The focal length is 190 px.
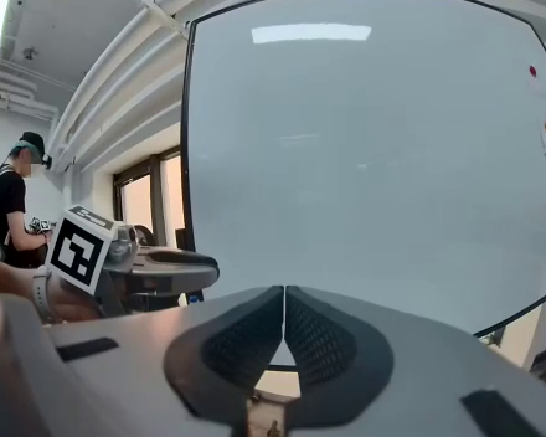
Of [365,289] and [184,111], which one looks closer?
[365,289]

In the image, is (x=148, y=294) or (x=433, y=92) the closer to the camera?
(x=148, y=294)

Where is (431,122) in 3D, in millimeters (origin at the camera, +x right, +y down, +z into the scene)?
(295, -175, 252)

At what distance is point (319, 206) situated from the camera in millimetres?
317

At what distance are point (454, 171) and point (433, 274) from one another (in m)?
0.198

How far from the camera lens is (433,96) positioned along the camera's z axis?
243mm

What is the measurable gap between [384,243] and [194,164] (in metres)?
0.400

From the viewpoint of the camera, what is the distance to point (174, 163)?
1.587 metres

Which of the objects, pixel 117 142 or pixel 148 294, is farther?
pixel 117 142

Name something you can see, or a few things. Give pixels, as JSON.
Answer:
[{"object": "person", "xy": [14, 196]}]

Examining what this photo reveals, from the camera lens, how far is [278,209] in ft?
1.096

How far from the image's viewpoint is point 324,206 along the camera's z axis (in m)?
0.315

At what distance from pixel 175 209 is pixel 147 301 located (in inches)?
62.99

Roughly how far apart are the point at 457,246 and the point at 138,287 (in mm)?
498

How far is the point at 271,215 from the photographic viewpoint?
338mm

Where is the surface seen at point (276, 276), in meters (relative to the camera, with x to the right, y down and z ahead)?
(0.005, 0.108, 0.345)

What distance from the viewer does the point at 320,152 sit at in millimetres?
308

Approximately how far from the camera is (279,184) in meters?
0.330
